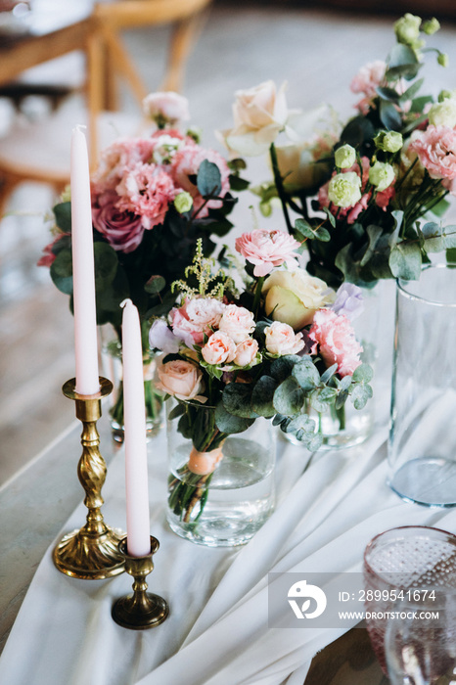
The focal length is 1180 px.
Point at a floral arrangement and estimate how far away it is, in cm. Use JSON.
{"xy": [147, 221], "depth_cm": 116.4}
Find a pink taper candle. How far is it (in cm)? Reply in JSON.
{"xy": [82, 270], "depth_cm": 99.0}
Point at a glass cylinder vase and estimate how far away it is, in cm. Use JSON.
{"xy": [219, 484], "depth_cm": 110.2}
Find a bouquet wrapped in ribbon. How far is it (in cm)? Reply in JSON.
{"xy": [252, 355], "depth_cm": 99.4}
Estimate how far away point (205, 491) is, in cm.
110.9
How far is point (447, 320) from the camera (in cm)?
113.2
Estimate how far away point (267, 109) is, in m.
1.233
